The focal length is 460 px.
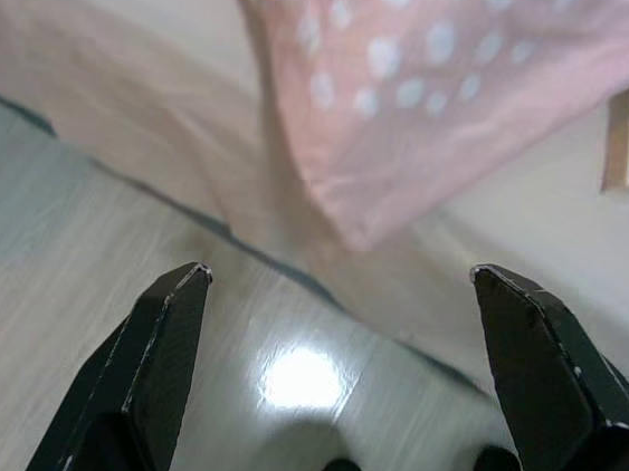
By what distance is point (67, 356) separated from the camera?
2.170ft

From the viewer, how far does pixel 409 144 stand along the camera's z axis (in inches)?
9.19

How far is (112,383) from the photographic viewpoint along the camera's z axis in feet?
0.228

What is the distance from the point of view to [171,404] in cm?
8.1

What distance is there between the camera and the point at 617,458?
66mm

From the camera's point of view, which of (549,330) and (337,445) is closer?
(549,330)

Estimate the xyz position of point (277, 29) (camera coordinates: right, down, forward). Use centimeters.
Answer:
(-2.1, -11.9, 26.0)

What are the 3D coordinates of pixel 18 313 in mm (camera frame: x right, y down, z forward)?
(-439, 115, 670)

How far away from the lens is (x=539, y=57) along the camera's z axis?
0.704 ft

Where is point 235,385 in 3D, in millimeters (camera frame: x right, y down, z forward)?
(-117, 222, 672)

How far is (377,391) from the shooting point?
0.683 m

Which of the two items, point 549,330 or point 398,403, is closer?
point 549,330

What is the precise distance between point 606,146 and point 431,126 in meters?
0.117

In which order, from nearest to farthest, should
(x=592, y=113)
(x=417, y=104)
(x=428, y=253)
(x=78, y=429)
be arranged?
(x=78, y=429) < (x=417, y=104) < (x=592, y=113) < (x=428, y=253)

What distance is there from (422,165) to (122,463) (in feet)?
0.674

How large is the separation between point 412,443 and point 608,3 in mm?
622

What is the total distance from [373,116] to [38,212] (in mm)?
672

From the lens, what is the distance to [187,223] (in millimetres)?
719

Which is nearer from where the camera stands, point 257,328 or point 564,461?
point 564,461

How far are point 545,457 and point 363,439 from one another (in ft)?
2.117

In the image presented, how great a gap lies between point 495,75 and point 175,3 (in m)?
0.213

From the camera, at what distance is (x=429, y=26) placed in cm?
19.2

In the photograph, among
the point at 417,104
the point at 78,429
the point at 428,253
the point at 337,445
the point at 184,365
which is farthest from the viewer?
the point at 337,445
